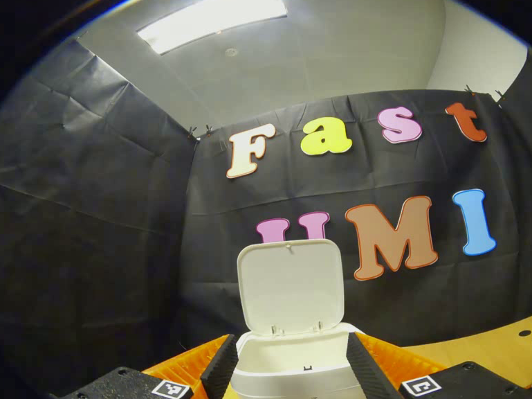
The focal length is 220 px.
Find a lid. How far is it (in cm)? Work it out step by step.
Pixel: (290, 276)
Endpoints: (240, 291), (342, 283)
Size in pixels = √((342 − 240)² + (291 − 283)²) = 102 px
Physical size ≈ 18.6 cm
Depth = focal length × physical size ÷ size in pixels = 220 × 18.6 ÷ 102 = 40.1 cm
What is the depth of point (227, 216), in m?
0.932
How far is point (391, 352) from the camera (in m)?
0.098
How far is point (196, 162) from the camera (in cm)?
107.0
